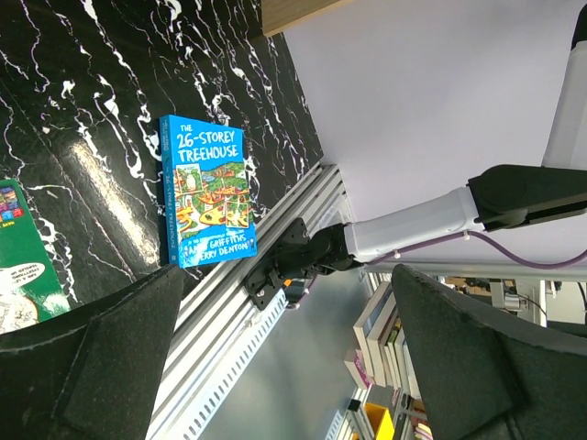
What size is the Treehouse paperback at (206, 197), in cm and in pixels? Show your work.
Real span ~ 19.6 cm
Edge pixels: (198, 121), (214, 262)
Apparent span = sqrt((214 - 198)**2 + (262 - 121)**2) = 142 px
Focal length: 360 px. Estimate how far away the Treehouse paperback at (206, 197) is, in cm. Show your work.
Distance from the camera = focal length * real span / apparent span = 360 * 19.6 / 142 = 49.7 cm
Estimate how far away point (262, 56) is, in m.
0.648
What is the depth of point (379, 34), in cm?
64.8
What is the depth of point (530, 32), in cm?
55.0
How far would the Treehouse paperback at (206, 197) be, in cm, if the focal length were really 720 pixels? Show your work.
Distance from the camera = focal length * real span / apparent span = 720 * 19.6 / 142 = 99.4 cm
